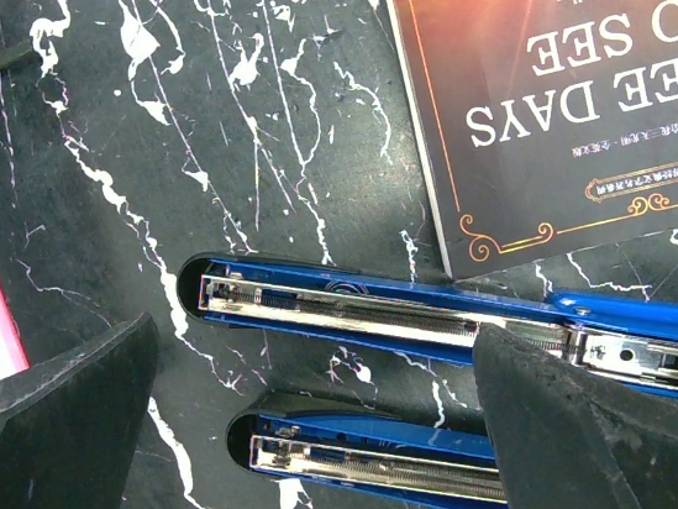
The picture puts the book at a depth of 0.180 m.
Horizontally, the book is offset from the gripper to the right.
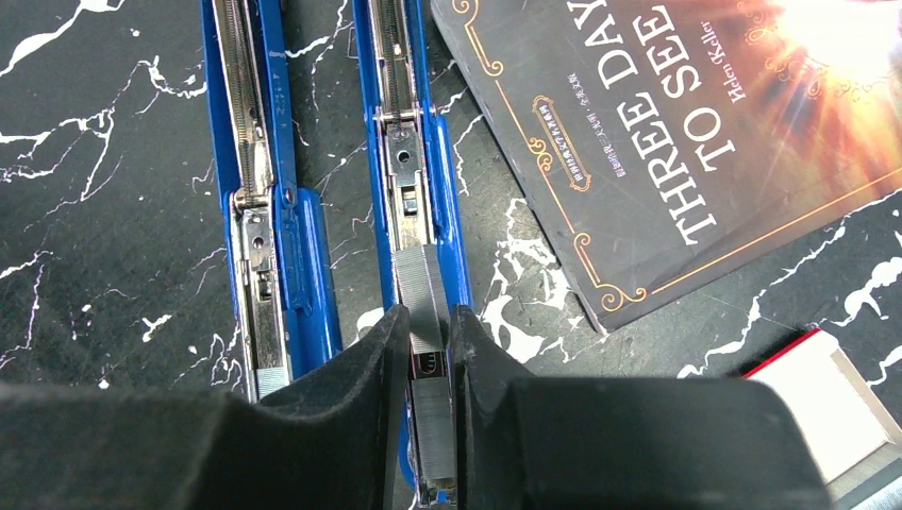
The picture puts the dark paperback book at a depth of 0.170 m.
Horizontally, the dark paperback book is offset from the gripper to the right.
